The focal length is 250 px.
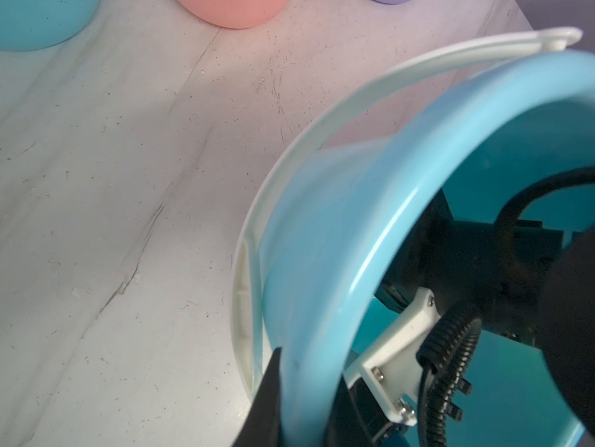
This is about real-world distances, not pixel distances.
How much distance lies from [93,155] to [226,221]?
0.155 metres

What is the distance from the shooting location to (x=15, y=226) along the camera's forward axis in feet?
0.847

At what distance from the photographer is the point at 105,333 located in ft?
0.852

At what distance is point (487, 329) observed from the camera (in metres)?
0.136

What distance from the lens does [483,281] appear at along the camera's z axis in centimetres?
13.0

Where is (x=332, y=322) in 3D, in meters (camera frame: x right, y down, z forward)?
(0.009, 0.022, 0.061)

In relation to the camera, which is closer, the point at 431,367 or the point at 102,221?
the point at 431,367

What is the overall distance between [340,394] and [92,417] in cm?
30.7

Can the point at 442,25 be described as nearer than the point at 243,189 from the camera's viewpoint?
No

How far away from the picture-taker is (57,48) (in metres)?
0.286

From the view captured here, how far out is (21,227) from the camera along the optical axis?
10.19 inches

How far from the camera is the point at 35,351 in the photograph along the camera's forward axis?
248 millimetres

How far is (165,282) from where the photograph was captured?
27.5cm

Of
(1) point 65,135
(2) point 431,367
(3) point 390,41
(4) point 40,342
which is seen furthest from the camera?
(3) point 390,41

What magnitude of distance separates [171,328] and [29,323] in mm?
127

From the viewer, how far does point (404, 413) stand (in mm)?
137

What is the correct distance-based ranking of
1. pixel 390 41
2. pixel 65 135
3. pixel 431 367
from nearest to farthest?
1. pixel 431 367
2. pixel 65 135
3. pixel 390 41

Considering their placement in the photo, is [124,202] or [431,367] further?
[124,202]

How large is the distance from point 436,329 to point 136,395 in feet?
0.944

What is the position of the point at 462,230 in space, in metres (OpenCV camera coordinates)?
(0.097, 0.004, 0.143)

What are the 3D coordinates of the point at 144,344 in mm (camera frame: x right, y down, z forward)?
(-157, 116, 264)

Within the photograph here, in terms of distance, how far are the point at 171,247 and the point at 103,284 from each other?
0.234ft

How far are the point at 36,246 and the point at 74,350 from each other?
0.339 feet
